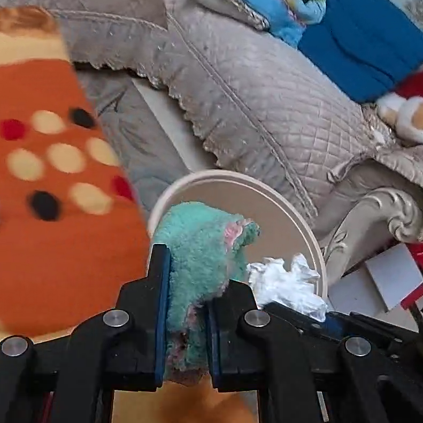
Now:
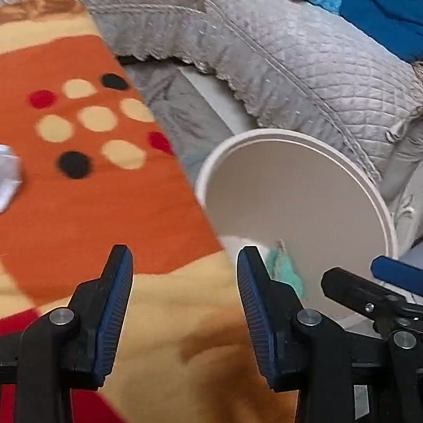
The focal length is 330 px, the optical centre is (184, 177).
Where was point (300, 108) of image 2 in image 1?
[247, 138]
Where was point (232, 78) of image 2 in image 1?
[183, 98]
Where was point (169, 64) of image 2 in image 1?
[123, 75]
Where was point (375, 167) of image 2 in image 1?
[313, 203]
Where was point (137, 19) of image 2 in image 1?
[99, 28]
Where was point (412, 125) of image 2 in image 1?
[353, 169]
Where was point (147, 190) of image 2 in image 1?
[111, 237]
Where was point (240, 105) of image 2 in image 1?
[188, 125]
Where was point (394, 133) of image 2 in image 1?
[336, 174]
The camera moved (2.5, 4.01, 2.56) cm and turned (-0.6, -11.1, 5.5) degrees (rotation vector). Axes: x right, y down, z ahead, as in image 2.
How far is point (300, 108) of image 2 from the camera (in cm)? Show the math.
Same point in image 1: (247, 138)
Lens distortion: too large to triangulate
Depth ≈ 79.3 cm
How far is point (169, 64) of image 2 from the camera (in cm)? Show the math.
Same point in image 1: (123, 75)
Lens distortion: too large to triangulate
Depth ≈ 123.6 cm
